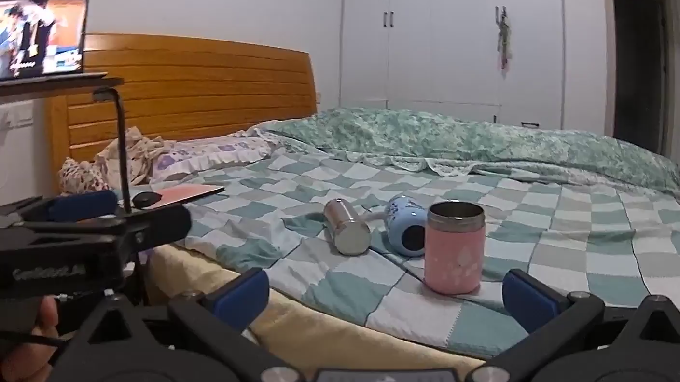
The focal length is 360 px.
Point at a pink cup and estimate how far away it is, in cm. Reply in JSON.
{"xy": [454, 225], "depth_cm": 44.7}
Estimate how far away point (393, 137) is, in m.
1.516
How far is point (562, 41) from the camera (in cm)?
203.5
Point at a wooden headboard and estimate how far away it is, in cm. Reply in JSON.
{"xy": [186, 87], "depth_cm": 153.5}
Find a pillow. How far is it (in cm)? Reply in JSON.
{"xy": [186, 157], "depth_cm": 113.6}
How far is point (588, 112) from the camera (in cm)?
205.3
